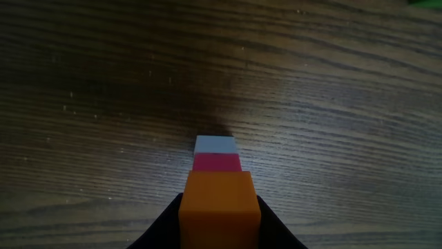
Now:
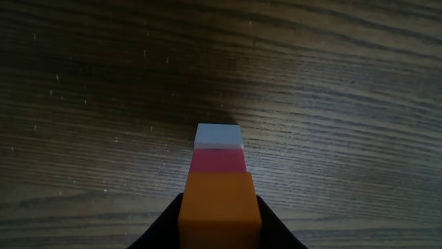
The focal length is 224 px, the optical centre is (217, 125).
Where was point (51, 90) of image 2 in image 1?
[65, 106]
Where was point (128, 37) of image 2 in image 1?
[136, 59]
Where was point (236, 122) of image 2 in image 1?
[231, 134]
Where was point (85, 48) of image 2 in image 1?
[98, 69]
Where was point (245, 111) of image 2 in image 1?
[239, 124]
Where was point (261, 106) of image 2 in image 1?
[253, 119]
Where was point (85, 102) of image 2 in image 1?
[95, 116]
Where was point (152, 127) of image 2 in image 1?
[155, 139]
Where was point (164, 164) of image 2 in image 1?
[165, 173]
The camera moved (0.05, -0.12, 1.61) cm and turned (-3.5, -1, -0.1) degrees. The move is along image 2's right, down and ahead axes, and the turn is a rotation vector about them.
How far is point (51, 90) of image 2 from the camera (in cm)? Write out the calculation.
Same point in image 1: (65, 106)
Lens distortion: small
With the camera's turn undone = (65, 106) rotated by (3.5, 1, 0.1) degrees = (70, 92)
Shift in x = 70 - 51 = 19 px
Pixels from centre = 70 - 217 = -147 px
Depth = (focal length × move right - pixels from centre × move ahead) / shift = (224 × 0.05 - (-147) × 1.61) / 19 = (11.2 - (-236.67)) / 19 = 247.87 / 19 = 13.0 cm
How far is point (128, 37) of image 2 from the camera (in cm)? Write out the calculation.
Same point in image 1: (136, 59)
Lens distortion: small
With the camera's turn undone = (136, 59) rotated by (3.5, 1, 0.1) degrees = (139, 44)
Shift in x = 139 - 128 = 11 px
Pixels from centre = 139 - 217 = -78 px
Depth = (focal length × move right - pixels from centre × move ahead) / shift = (224 × 0.05 - (-78) × 1.61) / 11 = (11.2 - (-125.58)) / 11 = 136.78 / 11 = 12.4 cm
